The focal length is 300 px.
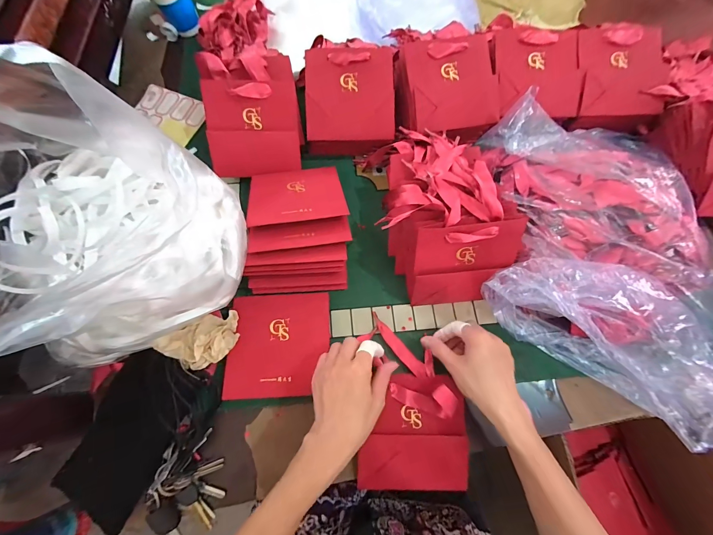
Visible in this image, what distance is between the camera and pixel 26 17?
33.8cm

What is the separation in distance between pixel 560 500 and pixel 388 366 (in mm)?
213

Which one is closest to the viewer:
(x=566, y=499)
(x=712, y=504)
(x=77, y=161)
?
(x=566, y=499)

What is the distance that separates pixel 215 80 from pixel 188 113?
140 mm

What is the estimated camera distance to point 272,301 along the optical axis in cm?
43.9

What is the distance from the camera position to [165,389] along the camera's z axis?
367mm

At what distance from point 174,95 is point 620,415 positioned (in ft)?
2.876

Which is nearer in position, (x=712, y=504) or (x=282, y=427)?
(x=282, y=427)

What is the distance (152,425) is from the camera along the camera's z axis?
1.192 ft

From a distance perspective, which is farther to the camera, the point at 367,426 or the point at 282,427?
the point at 282,427

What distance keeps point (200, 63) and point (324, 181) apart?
0.824 feet

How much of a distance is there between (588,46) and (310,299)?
0.609 m

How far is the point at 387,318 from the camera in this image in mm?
447

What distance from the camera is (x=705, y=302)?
0.385m

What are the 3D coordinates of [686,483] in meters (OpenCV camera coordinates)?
(0.655, 0.429, 0.597)

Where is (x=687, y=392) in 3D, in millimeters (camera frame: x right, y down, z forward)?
(359, 135, 325)

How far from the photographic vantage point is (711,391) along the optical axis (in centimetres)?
32.1

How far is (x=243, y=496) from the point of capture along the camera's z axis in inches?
14.95

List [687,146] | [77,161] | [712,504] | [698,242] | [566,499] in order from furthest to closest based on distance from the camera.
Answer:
[712,504] > [687,146] > [698,242] > [77,161] > [566,499]

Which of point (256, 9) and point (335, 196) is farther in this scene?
point (256, 9)

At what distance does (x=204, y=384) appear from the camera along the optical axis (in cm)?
39.4

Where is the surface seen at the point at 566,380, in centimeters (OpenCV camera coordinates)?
(29.4, 15.8, 42.0)

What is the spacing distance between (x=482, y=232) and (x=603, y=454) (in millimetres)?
664
